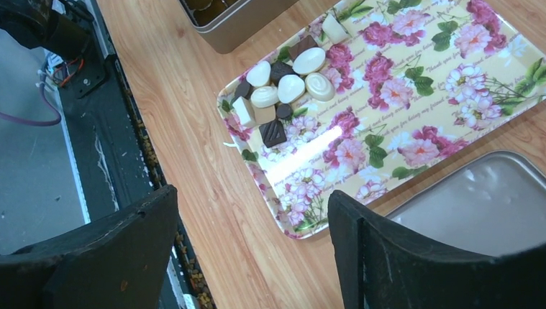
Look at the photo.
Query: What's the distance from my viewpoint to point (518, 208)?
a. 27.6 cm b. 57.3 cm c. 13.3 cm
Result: a
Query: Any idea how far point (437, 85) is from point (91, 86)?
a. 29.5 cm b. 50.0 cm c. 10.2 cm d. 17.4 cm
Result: b
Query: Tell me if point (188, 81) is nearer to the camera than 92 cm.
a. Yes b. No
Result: a
